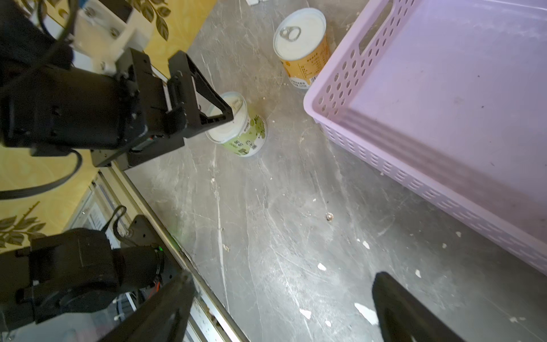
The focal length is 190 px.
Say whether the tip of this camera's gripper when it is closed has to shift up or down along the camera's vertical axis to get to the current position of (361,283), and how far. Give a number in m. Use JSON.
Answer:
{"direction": "down", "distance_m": 0.069}

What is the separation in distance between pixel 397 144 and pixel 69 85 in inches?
12.24

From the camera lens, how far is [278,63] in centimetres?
34.0

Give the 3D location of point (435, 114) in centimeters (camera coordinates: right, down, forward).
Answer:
(18.9, -6.5, 23.2)

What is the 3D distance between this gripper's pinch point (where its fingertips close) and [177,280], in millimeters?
48

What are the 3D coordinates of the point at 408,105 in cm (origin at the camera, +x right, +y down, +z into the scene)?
(16.6, -7.8, 24.5)

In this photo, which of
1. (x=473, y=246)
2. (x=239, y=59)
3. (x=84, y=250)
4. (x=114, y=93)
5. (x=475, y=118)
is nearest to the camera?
(x=114, y=93)

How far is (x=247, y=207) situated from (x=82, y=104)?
210 millimetres

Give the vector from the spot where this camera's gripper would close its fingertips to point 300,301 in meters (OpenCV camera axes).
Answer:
(0.027, 0.101, 0.145)

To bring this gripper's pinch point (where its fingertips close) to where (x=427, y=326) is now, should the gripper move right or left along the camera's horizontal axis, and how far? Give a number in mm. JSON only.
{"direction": "right", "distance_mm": 48}

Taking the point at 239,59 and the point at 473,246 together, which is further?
the point at 239,59

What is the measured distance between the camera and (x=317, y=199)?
0.26 meters

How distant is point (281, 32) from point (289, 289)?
33.0 centimetres

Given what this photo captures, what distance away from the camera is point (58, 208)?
46.1 cm

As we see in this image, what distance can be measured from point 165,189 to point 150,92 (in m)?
0.27

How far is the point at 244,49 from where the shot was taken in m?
0.38

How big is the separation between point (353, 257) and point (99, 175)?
23.01 inches

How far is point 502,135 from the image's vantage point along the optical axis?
0.669 ft

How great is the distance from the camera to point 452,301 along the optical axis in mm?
189

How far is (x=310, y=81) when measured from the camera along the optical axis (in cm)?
29.5

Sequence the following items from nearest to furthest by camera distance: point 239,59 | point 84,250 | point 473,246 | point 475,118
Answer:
point 473,246 → point 475,118 → point 84,250 → point 239,59

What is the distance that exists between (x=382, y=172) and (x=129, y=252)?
1.238 feet

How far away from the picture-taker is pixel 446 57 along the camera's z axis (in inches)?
9.51

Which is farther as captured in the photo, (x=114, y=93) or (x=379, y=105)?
(x=379, y=105)

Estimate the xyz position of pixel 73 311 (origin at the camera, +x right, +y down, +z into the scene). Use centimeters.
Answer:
(-24.4, 15.5, 22.8)

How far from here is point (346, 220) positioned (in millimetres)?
242

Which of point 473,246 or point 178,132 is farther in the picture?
point 473,246
